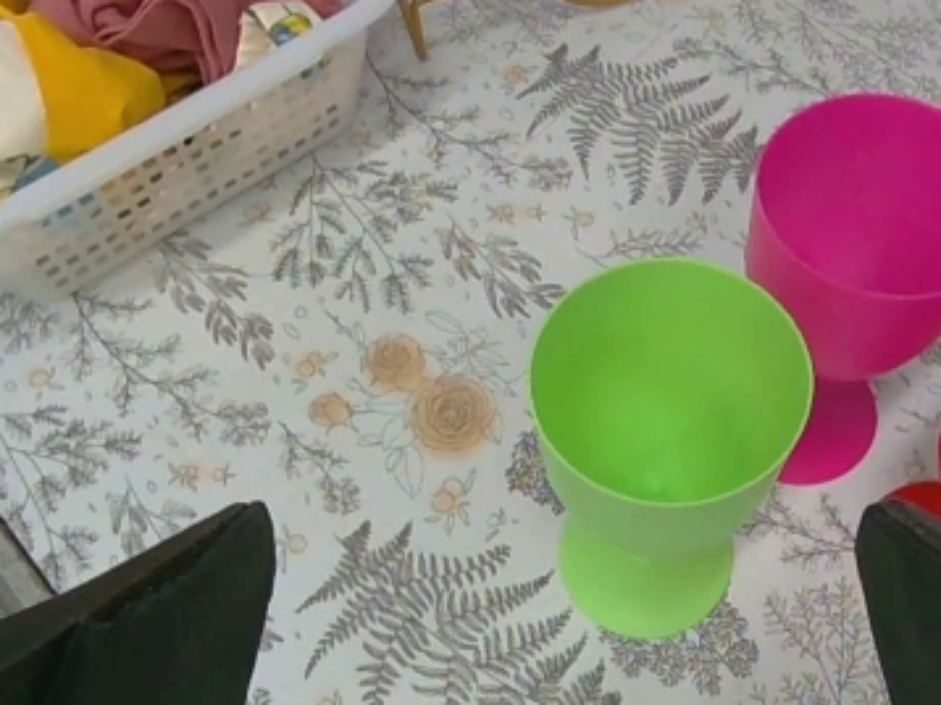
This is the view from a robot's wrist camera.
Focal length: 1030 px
The gap from the gripper tips to the pink cup is around 276 mm.
